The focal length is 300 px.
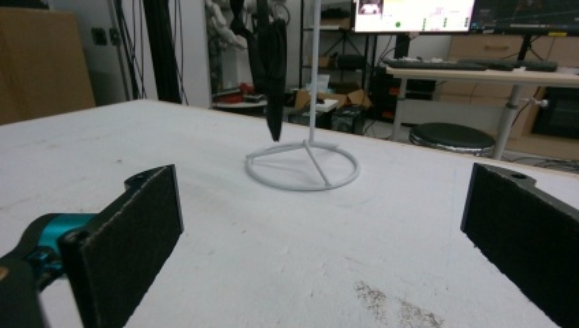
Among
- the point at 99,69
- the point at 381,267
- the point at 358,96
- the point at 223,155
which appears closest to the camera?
the point at 381,267

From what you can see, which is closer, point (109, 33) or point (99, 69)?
point (109, 33)

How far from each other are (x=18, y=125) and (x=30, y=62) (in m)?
1.491

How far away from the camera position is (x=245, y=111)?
3215 mm

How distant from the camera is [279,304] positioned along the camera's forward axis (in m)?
0.179

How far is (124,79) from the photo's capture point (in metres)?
2.147

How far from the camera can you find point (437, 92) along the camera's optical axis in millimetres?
2315

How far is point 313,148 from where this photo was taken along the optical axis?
1.384ft

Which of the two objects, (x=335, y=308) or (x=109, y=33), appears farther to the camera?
(x=109, y=33)

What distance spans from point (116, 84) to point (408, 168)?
7.894ft

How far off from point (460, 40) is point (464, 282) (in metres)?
2.467

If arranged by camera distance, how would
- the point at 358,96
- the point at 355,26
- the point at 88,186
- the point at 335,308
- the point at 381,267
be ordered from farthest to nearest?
the point at 358,96, the point at 355,26, the point at 88,186, the point at 381,267, the point at 335,308

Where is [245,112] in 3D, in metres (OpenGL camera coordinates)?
(-0.478, 0.552, -3.229)

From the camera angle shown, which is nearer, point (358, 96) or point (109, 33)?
point (109, 33)

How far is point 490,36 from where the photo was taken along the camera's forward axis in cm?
205.9

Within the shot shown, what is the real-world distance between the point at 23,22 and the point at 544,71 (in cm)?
257.6

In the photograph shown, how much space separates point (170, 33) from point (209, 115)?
3.054ft

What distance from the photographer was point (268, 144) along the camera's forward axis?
432 mm

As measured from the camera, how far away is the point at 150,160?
371 millimetres

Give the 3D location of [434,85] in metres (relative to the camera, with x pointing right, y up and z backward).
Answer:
(1.141, 0.612, -2.313)

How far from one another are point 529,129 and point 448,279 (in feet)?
7.617

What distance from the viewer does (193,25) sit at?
2.555 meters

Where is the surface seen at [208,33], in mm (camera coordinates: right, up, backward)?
(-796, 1281, -2913)
